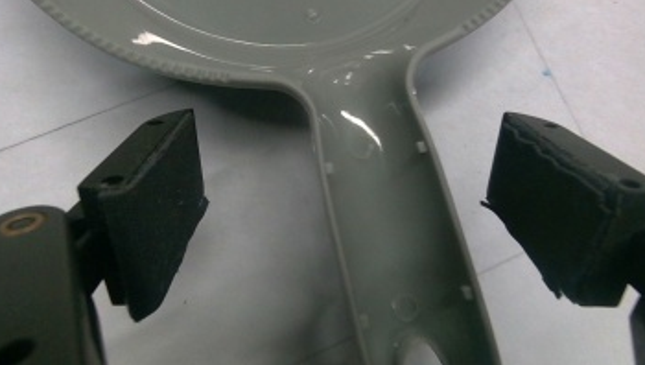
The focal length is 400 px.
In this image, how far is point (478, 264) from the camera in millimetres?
121

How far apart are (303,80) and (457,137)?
0.05 meters

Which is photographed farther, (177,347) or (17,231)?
(177,347)

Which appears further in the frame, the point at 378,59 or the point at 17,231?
the point at 378,59

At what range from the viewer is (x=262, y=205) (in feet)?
0.39

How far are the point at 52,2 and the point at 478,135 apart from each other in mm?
121

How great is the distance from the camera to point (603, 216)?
0.07 m

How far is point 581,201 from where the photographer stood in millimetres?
72

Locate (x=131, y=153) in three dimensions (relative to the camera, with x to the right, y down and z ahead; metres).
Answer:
(-0.039, -0.006, 0.080)

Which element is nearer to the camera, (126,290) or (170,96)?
(126,290)

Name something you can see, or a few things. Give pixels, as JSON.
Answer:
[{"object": "dustpan handle", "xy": [393, 257]}]

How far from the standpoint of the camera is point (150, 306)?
78mm

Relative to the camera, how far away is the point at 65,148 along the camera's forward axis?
11.7 cm

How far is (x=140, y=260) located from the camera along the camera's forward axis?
0.07 meters

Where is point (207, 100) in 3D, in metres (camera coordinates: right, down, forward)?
(-0.036, -0.025, 0.123)

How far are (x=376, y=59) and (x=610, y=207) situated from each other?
0.06 m

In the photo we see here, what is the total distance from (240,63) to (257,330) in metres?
0.07

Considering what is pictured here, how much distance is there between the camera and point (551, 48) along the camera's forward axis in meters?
0.13
